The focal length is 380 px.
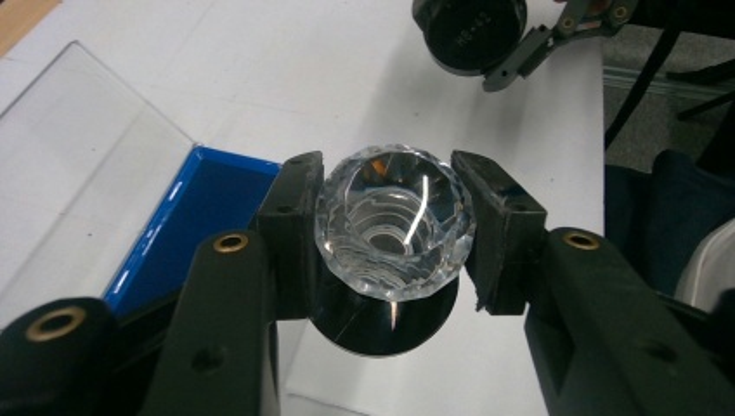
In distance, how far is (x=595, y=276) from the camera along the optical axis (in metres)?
0.07

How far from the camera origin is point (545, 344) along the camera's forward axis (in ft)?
0.24

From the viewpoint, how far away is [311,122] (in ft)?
0.91

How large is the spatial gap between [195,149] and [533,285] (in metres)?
0.23

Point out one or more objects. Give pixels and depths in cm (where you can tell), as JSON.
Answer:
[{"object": "cap", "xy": [468, 32], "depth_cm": 19.9}, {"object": "stamp", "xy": [394, 215]}]

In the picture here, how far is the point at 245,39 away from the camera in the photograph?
0.33 meters

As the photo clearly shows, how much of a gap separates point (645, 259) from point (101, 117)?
1.204 feet

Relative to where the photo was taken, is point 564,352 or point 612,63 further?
point 612,63

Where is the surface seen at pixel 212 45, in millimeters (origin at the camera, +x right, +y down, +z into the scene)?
(-135, -141, 323)

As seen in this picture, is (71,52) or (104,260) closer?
(71,52)

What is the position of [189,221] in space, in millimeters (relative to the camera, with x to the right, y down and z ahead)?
(-108, 7, 226)

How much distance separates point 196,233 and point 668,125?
136.5 cm

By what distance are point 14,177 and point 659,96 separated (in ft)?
4.97

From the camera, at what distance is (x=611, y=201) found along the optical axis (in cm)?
31.5

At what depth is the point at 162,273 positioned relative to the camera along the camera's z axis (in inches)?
8.32

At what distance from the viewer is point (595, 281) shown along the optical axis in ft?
0.21

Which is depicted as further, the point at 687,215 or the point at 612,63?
the point at 612,63

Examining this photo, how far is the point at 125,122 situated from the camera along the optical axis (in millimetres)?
287
